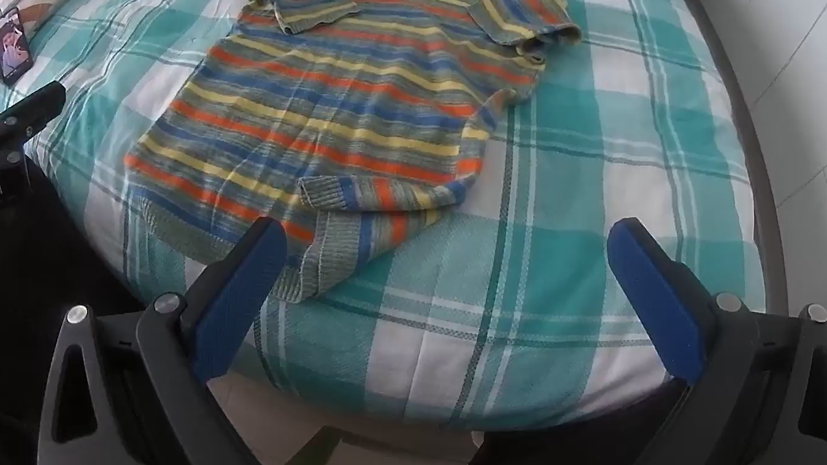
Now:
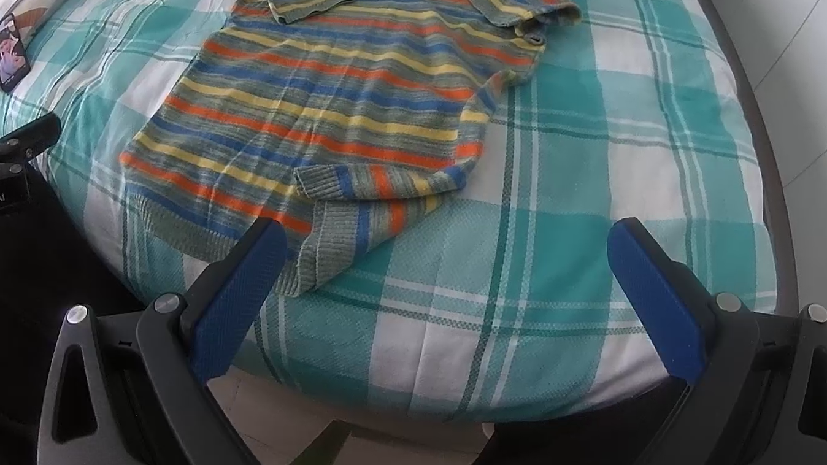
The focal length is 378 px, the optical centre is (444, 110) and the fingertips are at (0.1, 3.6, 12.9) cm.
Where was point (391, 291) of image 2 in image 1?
[390, 300]
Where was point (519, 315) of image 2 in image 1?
[514, 326]
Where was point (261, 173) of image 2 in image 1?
[266, 182]
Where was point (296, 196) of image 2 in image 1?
[299, 205]
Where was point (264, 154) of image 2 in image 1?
[269, 163]
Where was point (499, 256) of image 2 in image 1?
[496, 268]
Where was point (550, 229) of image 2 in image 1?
[545, 244]
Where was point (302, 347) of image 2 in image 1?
[301, 352]
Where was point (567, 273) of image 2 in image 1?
[561, 287]
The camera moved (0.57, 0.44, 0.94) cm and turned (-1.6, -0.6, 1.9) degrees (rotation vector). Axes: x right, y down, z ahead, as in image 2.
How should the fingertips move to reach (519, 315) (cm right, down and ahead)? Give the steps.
Match in image 1: (514, 326)
Lens distortion: too large to triangulate
Depth by eye: about 23.6 cm
Right of the camera: about 5.3 cm
Down from the camera: about 14.6 cm
Offset = (right, down, depth) - fingertips = (5.3, 14.6, 23.6) - (0.1, 3.6, 12.9) = (5.2, 11.0, 10.7) cm
Would the fingertips close on that exact spot? no
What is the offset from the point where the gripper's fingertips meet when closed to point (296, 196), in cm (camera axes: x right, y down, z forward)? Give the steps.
Match in image 1: (299, 205)
Lens distortion: too large to triangulate
Depth by eye: about 26.3 cm
Right of the camera: about -11.1 cm
Down from the camera: about 6.5 cm
Offset = (right, down, depth) - fingertips = (-11.1, 6.5, 26.3) - (0.1, 3.6, 12.9) = (-11.2, 2.9, 13.4) cm
Would the fingertips close on that exact spot? no
